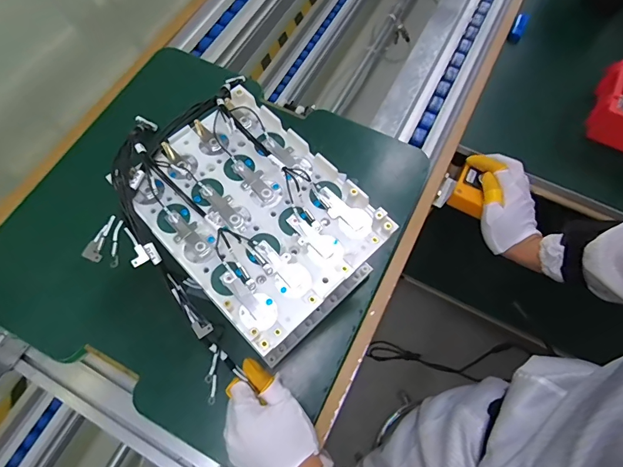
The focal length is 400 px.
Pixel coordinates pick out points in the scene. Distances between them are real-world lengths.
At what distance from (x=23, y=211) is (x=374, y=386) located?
112.6cm

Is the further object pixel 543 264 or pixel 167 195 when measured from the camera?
pixel 543 264

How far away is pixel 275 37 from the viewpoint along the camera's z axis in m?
2.078

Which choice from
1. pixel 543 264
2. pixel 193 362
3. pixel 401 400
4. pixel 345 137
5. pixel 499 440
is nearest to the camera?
pixel 499 440

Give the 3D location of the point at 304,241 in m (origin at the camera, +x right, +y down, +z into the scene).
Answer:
(-0.008, 0.008, 0.383)

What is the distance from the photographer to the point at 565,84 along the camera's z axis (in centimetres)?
76.9

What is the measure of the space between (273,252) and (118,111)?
40.4 centimetres

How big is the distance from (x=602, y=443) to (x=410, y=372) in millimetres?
1081

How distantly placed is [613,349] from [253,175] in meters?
1.134

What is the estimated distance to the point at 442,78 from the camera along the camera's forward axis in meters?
0.747

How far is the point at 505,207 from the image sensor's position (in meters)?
0.573

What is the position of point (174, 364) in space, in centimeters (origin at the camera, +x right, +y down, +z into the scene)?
(-16.9, 16.1, 48.1)

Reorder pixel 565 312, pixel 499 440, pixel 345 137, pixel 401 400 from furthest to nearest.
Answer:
pixel 401 400 > pixel 565 312 > pixel 345 137 > pixel 499 440

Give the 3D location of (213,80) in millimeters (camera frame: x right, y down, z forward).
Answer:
(-167, -258, 661)

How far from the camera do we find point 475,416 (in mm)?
504

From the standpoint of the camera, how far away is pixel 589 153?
0.718m

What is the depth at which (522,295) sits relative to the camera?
3.787 ft

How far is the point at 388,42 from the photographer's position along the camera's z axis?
173.6 centimetres

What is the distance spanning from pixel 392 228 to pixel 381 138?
0.286m

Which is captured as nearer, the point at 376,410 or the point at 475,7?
the point at 475,7

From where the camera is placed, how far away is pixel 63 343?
487 mm

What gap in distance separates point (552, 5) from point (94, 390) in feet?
3.869

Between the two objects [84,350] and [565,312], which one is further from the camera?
[565,312]
